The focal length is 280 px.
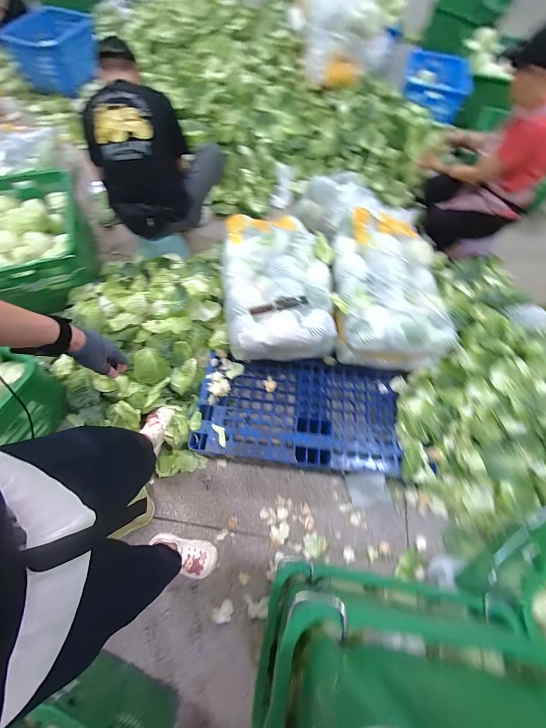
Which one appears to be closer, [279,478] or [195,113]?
[279,478]

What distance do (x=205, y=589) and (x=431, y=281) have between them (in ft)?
5.368

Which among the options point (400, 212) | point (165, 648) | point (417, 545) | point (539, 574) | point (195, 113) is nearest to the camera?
point (539, 574)

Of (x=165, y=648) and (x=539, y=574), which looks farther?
(x=165, y=648)

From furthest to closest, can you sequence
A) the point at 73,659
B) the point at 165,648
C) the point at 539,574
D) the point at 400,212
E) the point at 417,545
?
the point at 400,212, the point at 417,545, the point at 165,648, the point at 539,574, the point at 73,659

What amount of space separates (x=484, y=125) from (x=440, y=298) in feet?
5.312

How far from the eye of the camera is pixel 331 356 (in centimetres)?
124.1

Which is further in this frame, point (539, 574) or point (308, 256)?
point (308, 256)

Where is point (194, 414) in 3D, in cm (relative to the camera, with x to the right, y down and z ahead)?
(-32.7, 20.8, 116.9)

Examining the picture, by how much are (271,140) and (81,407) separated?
2090mm

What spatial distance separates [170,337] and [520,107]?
185.6 cm

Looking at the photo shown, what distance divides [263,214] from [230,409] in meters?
1.466

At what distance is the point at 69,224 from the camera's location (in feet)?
5.071

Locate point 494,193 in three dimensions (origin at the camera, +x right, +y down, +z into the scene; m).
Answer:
(1.139, -0.875, 1.448)

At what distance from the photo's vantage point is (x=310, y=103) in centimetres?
200.5

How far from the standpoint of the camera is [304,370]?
4.328 feet

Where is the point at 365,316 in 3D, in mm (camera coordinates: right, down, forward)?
(382, -197, 1162)

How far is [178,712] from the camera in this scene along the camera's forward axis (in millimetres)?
917

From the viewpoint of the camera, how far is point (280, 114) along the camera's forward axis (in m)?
2.055

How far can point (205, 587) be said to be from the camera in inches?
41.69

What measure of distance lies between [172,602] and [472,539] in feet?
3.866

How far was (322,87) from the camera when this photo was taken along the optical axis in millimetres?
2027

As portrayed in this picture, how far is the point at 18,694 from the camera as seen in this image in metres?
0.299
